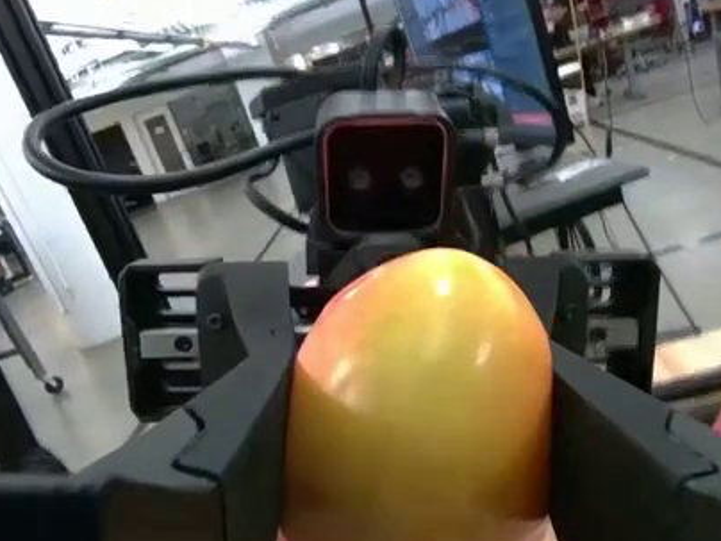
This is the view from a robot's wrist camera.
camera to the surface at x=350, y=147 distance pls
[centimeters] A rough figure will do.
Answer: 20 centimeters
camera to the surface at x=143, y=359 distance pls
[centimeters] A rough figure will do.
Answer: 20 centimeters
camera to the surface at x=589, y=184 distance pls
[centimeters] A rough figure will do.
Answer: 110 centimeters
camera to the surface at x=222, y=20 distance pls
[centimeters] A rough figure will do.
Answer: 539 centimeters
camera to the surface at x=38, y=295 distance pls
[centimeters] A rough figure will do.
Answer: 585 centimeters
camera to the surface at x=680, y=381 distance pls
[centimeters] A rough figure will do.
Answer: 71 centimeters
